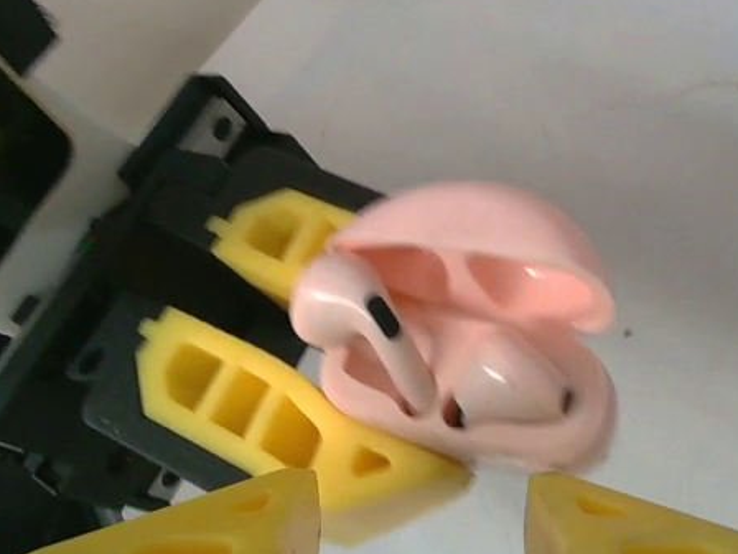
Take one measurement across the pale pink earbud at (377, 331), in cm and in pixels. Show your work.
Physical span ≈ 2.5 cm
Edges: (300, 278), (428, 366)
Apparent span = √((428 - 300)² + (366 - 278)²) = 155 px
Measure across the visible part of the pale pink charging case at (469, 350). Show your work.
Physical span ≈ 4.3 cm
Edges: (465, 459), (476, 182)
Apparent span = √((476 - 465)² + (459 - 182)²) = 277 px
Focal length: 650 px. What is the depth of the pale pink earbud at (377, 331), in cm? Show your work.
Distance from the camera = focal length · physical span / apparent span = 650 · 2.5 / 155 = 10.5 cm
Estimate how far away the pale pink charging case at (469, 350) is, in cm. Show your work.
Distance from the camera = focal length · physical span / apparent span = 650 · 4.3 / 277 = 10.1 cm
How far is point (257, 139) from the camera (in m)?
0.170
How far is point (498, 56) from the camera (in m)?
0.411
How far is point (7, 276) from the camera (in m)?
0.135
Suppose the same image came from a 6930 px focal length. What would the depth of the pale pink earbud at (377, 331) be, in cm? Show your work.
Distance from the camera = focal length · physical span / apparent span = 6930 · 2.5 / 155 = 111.8 cm
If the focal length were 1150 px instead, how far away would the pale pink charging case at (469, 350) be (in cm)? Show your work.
Distance from the camera = focal length · physical span / apparent span = 1150 · 4.3 / 277 = 17.9 cm
